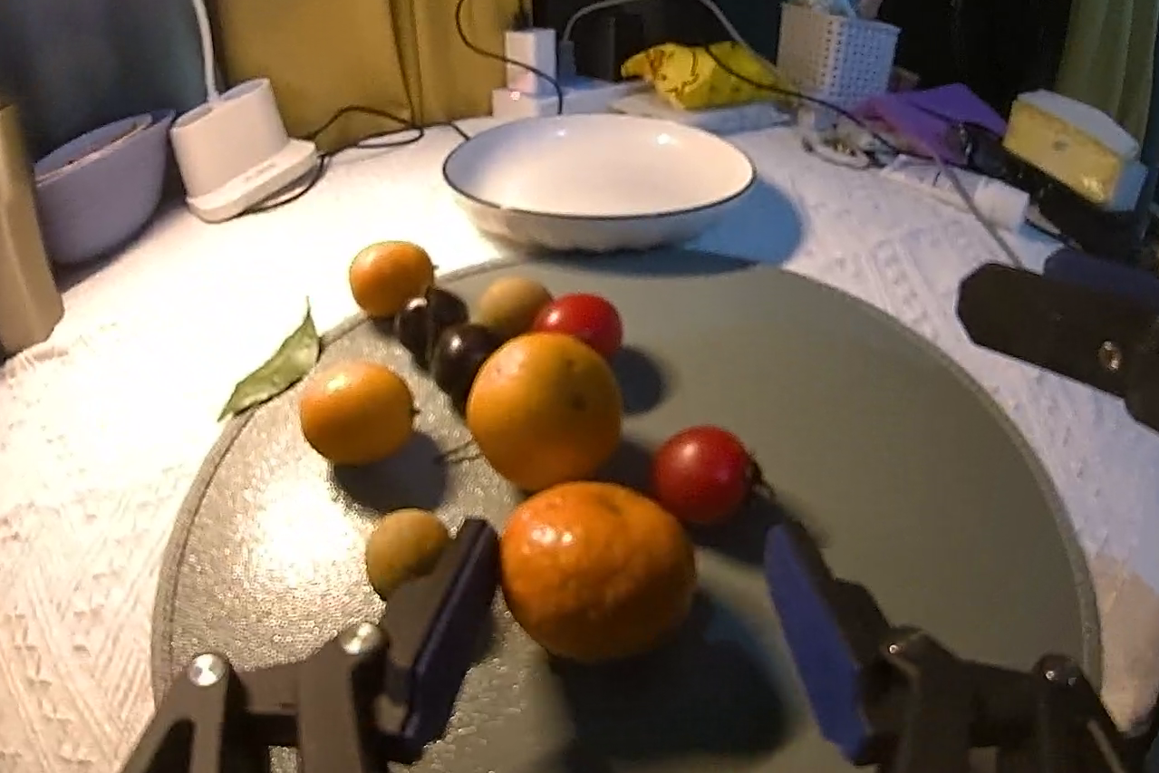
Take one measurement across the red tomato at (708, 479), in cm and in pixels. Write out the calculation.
True size ~ 2.7 cm
Edge pixels: (668, 439), (739, 510)
Size in the image = sqrt((739 - 668)**2 + (510 - 439)**2) = 100 px
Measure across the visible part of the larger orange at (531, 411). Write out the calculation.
True size ~ 4.3 cm
Edge pixels: (468, 427), (621, 391)
Size in the image = sqrt((621 - 468)**2 + (427 - 391)**2) = 157 px
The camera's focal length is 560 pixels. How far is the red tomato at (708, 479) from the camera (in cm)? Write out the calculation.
Depth = focal length * true size / size in the image = 560 * 2.7 / 100 = 15.1 cm
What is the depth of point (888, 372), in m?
0.21
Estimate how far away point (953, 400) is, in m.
0.20
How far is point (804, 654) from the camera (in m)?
0.09
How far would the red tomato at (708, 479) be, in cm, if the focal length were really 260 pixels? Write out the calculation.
Depth = focal length * true size / size in the image = 260 * 2.7 / 100 = 7.0 cm
